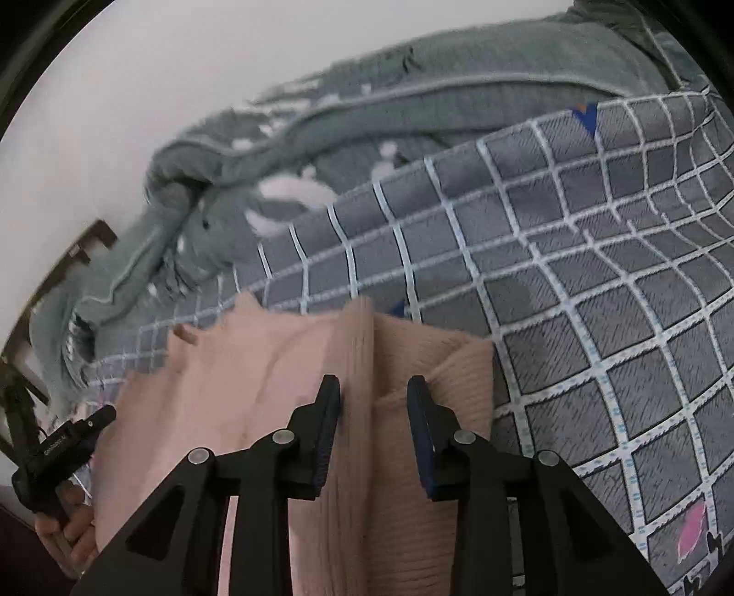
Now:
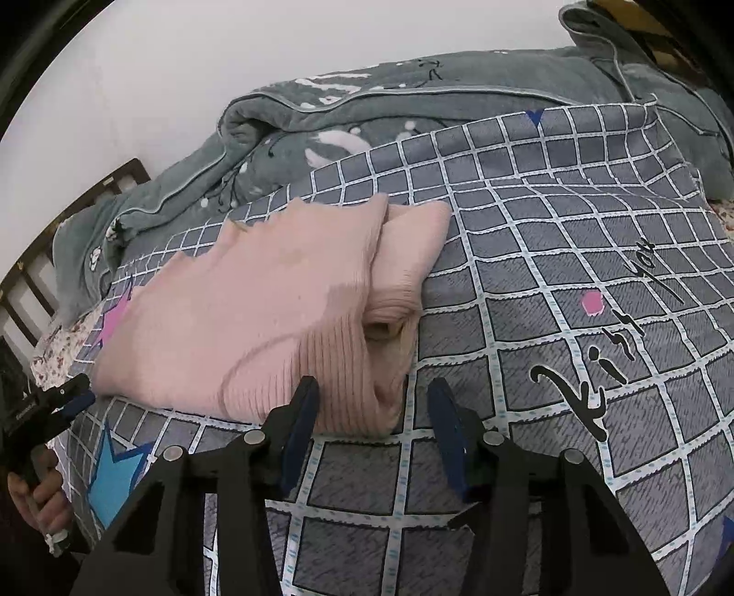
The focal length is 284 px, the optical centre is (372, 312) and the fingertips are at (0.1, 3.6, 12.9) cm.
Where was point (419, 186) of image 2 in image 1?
[420, 257]
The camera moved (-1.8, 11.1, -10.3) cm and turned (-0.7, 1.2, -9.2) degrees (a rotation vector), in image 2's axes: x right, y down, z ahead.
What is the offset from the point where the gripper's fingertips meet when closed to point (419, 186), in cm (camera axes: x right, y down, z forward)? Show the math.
In image 1: (420, 257)
Lens distortion: too large to triangulate
Depth by eye ≈ 30.1 cm
Right of the camera ≈ 5.5 cm
Down from the camera ≈ -14.6 cm
Offset = (right, down, depth) - fingertips = (5.5, -14.6, 30.1) - (0.1, 3.6, 12.9) = (5.4, -18.2, 17.2) cm
Between the fingers? no
